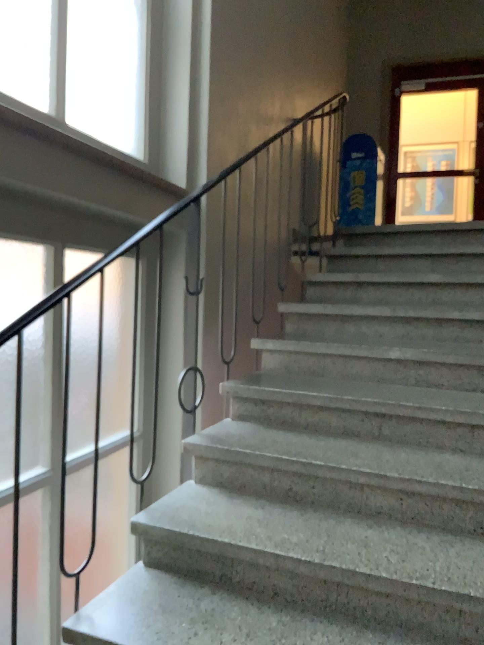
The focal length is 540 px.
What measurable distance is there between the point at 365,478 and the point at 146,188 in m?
1.37

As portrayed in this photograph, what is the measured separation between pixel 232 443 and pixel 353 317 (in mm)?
1054

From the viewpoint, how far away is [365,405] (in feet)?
6.52

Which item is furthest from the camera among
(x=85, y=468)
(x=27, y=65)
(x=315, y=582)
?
(x=85, y=468)

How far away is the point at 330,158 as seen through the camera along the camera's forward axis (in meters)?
4.02

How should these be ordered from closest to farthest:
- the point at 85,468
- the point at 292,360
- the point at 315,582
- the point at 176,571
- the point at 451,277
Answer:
the point at 315,582 → the point at 176,571 → the point at 85,468 → the point at 292,360 → the point at 451,277

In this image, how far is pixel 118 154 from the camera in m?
2.04

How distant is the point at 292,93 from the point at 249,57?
101 cm

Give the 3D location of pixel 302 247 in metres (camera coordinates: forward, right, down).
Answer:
(3.22, 0.36, -0.41)

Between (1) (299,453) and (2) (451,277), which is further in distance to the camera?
(2) (451,277)

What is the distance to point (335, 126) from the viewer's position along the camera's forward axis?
13.3 feet

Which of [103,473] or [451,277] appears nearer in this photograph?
[103,473]

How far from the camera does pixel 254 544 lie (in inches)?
60.5

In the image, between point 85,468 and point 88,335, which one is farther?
point 85,468

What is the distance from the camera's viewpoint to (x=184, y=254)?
2631 millimetres

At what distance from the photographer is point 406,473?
5.54ft

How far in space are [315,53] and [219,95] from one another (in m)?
2.38

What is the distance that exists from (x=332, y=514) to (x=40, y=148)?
1.45 metres

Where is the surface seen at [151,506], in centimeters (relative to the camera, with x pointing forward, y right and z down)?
(177, -29, 62)

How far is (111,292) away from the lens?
1665mm

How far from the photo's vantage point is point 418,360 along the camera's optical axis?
2.27m

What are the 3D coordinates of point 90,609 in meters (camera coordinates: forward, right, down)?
(1.48, -0.41, 0.80)

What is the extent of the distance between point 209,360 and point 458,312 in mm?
1249
